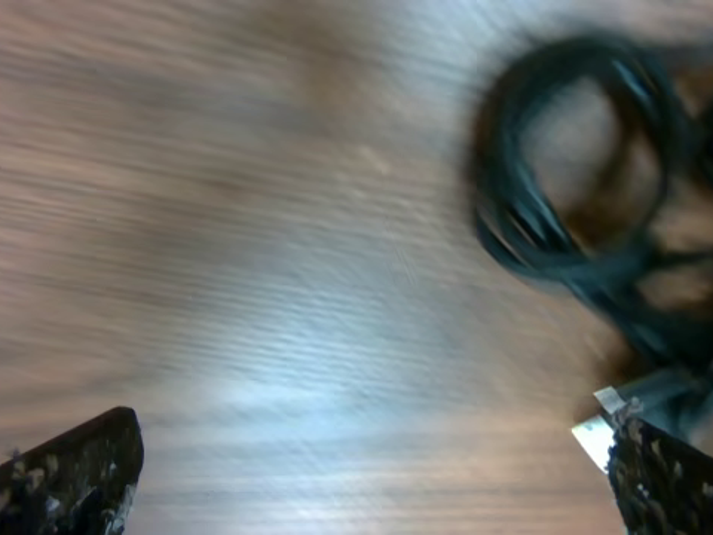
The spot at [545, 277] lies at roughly fifteen centimetres from the camera.
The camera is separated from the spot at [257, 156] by fourteen centimetres.
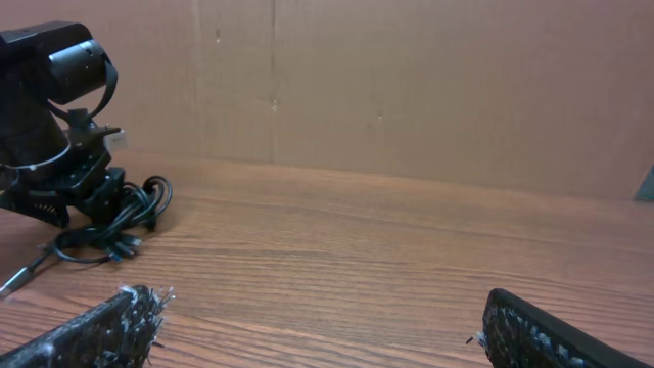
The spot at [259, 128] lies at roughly sixty-three centimetres from the camera.
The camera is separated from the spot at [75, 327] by seven centimetres.
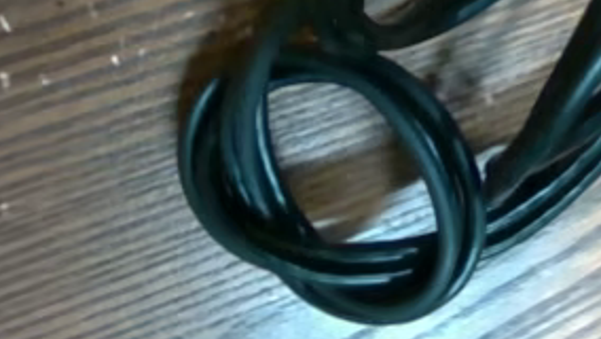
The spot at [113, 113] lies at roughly fifteen centimetres from the camera.
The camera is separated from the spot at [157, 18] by fourteen centimetres.
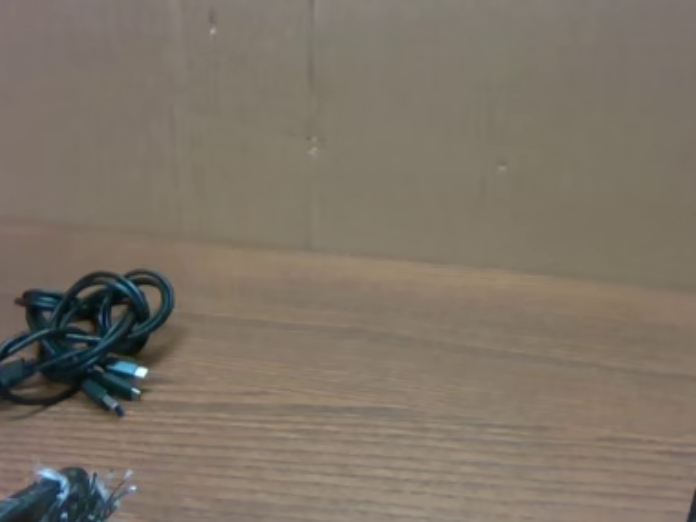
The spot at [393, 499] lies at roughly thirty-three centimetres from the camera.
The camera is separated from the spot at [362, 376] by forty-four centimetres.
